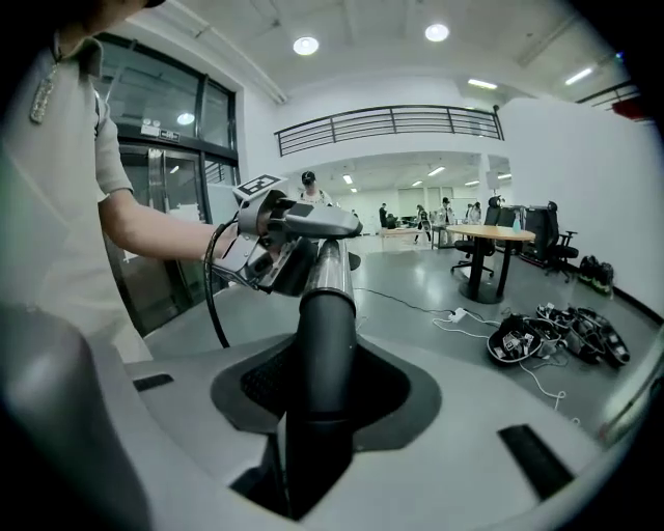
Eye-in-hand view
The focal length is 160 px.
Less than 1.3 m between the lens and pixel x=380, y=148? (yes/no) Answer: no
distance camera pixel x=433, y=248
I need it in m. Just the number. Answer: 3.64
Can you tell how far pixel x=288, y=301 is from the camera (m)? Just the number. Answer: 2.02
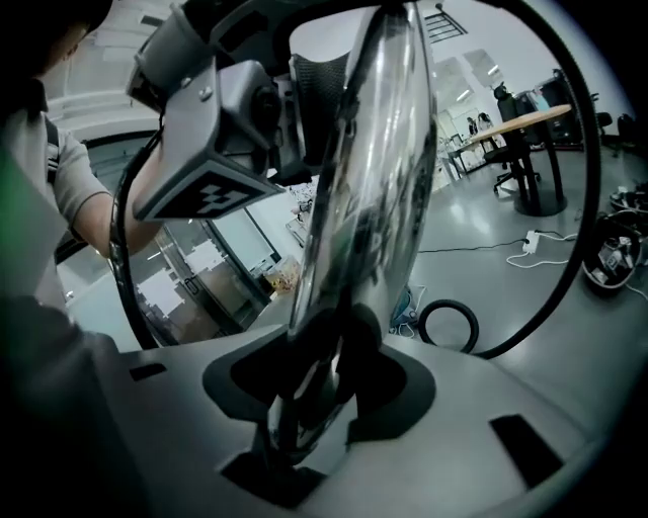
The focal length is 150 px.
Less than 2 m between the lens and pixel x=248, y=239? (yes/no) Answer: no
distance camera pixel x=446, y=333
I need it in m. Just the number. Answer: 0.63
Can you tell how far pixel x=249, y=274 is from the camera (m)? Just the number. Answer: 2.63
